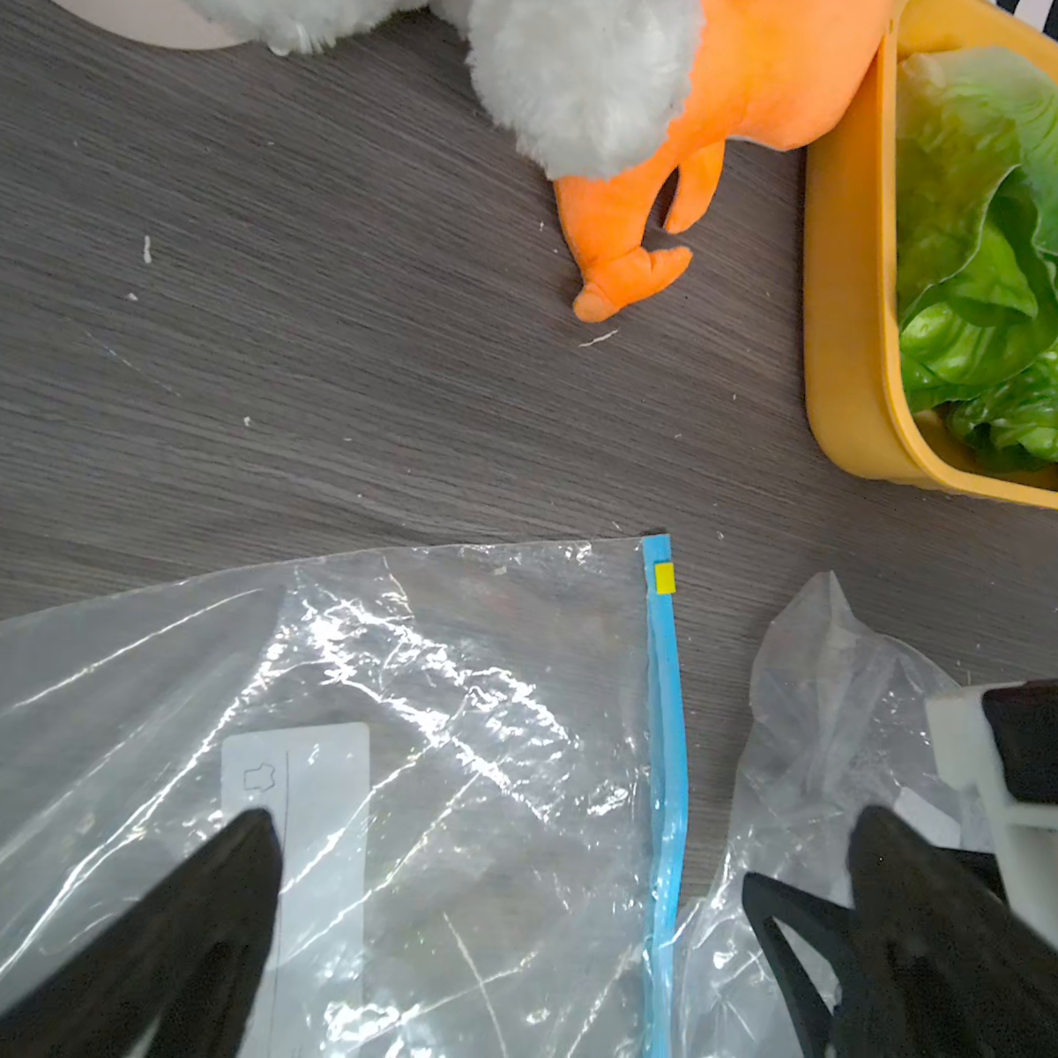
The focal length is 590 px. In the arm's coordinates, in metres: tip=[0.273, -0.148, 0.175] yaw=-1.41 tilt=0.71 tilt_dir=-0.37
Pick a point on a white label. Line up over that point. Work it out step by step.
White label: pixel (294, 773)
Spot straight below the gripper: (398, 693)
Gap right in the image ≈ -0.038 m
Gap up in the image ≈ -0.025 m
Image right, in the arm's axes = (cos(yaw), sin(yaw)) = (cos(-1.41), sin(-1.41)) = (0.160, -0.987)
Image up, in the arm's axes = (-sin(yaw), cos(yaw)) = (0.987, 0.160)
Move = gap right * image right + gap up * image up = -0.038 * (0.160, -0.987) + (-0.025) * (0.987, 0.160) = (-0.031, 0.034) m
New position = tip + move = (0.273, -0.148) + (-0.031, 0.034) = (0.242, -0.114) m
Length of the move = sqrt((-0.031)^2 + 0.034^2) = 0.046 m
Lined up before moving (within 0.02 m)? 0.046 >= 0.02, so no
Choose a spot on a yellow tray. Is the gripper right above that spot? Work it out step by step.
Yellow tray: pixel (893, 446)
Spot straight below the gripper: (398, 693)
Gap right in the image ≈ 0.214 m
Gap up in the image ≈ 0.099 m
Image right, in the arm's axes = (cos(yaw), sin(yaw)) = (cos(-1.41), sin(-1.41)) = (0.160, -0.987)
Image up, in the arm's axes = (-sin(yaw), cos(yaw)) = (0.987, 0.160)
Move = gap right * image right + gap up * image up = 0.214 * (0.160, -0.987) + 0.099 * (0.987, 0.160) = (0.132, -0.195) m
New position = tip + move = (0.273, -0.148) + (0.132, -0.195) = (0.405, -0.343) m
Length of the move = sqrt(0.132^2 + (-0.195)^2) = 0.235 m
Lined up (within 0.02 m)? 0.235 >= 0.02, so no
